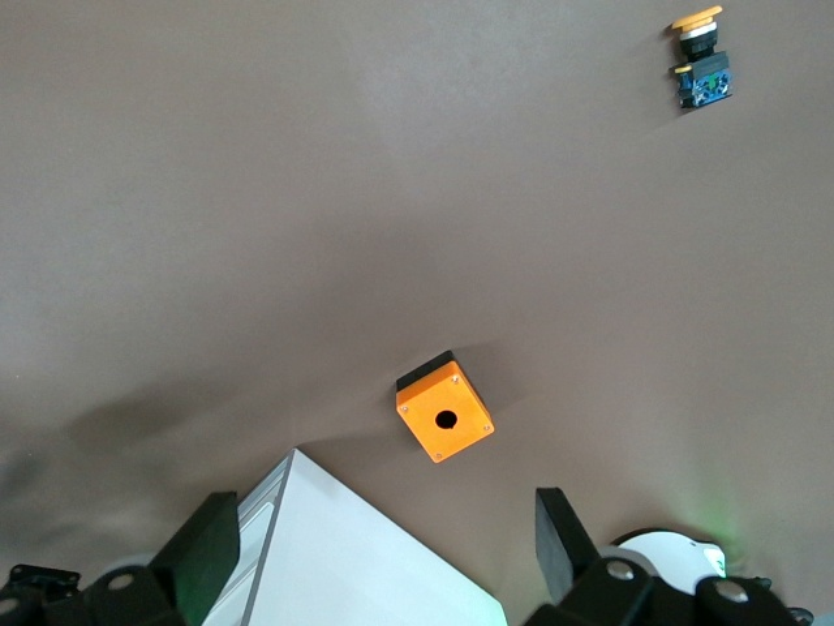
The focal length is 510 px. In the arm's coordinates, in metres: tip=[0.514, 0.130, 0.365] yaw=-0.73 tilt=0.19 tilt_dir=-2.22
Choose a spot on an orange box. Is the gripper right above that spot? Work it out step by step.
Orange box: at (441, 407)
Spot straight below the gripper: (398, 263)
Gap right in the image ≈ 0.039 m
Gap up in the image ≈ -0.133 m
Image right, in the arm's axes = (cos(yaw), sin(yaw)) = (cos(-0.73), sin(-0.73)) = (0.745, -0.667)
Image up, in the arm's axes = (-sin(yaw), cos(yaw)) = (0.667, 0.745)
Move = gap right * image right + gap up * image up = 0.039 * (0.745, -0.667) + (-0.133) * (0.667, 0.745) = (-0.060, -0.125) m
New position = tip + move = (0.514, 0.130) + (-0.060, -0.125) = (0.454, 0.005) m
Length of the move = sqrt((-0.060)^2 + (-0.125)^2) = 0.139 m
Lined up (within 0.02 m)? 0.139 >= 0.02, so no
